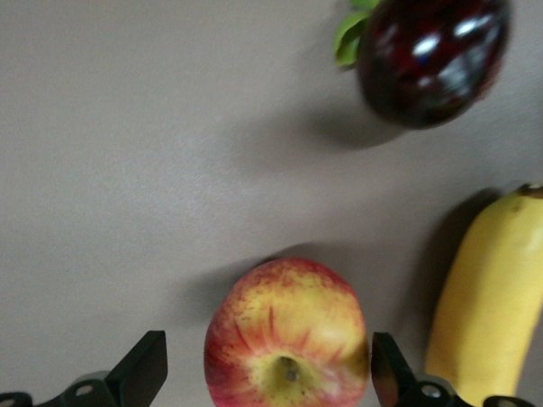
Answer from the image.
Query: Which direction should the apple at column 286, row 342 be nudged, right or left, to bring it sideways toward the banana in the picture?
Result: right
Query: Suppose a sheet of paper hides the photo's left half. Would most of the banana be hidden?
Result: no
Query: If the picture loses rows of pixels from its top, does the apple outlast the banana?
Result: yes
